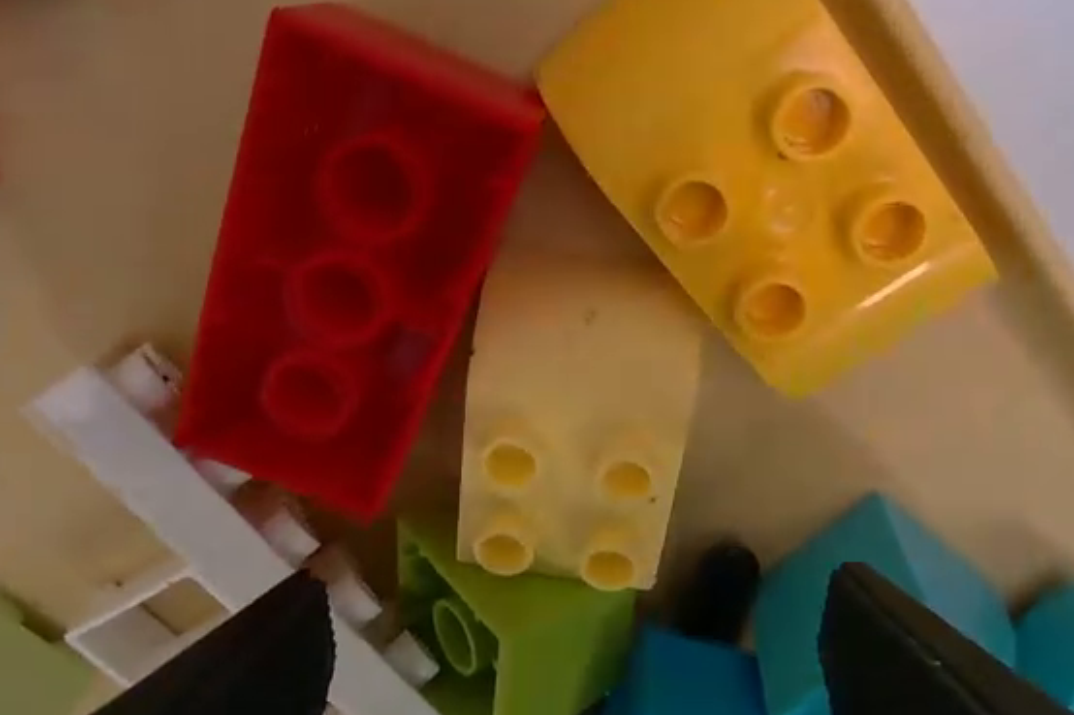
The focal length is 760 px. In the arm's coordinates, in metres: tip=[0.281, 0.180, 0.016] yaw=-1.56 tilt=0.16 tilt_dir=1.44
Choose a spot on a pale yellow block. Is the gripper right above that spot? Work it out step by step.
Pale yellow block: pixel (580, 351)
Where the gripper would land: (601, 505)
Offset right in the picture ≈ -0.004 m
Offset up in the picture ≈ 0.024 m
Picture right, in the arm's axes = (cos(yaw), sin(yaw)) = (cos(-1.56), sin(-1.56)) = (0.011, -1.000)
Picture up, in the arm's axes = (-sin(yaw), cos(yaw)) = (1.000, 0.011)
Move = offset right * picture right + offset up * picture up = -0.004 * (0.011, -1.000) + 0.024 * (1.000, 0.011) = (0.024, 0.004) m
New position = tip + move = (0.281, 0.180) + (0.024, 0.004) = (0.305, 0.184) m
Length of the move = sqrt(0.024^2 + 0.004^2) = 0.024 m
Lined up (within 0.02 m)? 0.024 >= 0.02, so no
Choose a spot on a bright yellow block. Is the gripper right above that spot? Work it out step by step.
Bright yellow block: pixel (733, 78)
Where the gripper would land: (601, 505)
Offset right in the picture ≈ 0.015 m
Offset up in the picture ≈ 0.062 m
Picture right, in the arm's axes = (cos(yaw), sin(yaw)) = (cos(-1.56), sin(-1.56)) = (0.011, -1.000)
Picture up, in the arm's axes = (-sin(yaw), cos(yaw)) = (1.000, 0.011)
Move = offset right * picture right + offset up * picture up = 0.015 * (0.011, -1.000) + 0.062 * (1.000, 0.011) = (0.062, -0.014) m
New position = tip + move = (0.281, 0.180) + (0.062, -0.014) = (0.343, 0.166) m
Length of the move = sqrt(0.062^2 + (-0.014)^2) = 0.064 m
Lined up (within 0.02 m)? 0.064 >= 0.02, so no
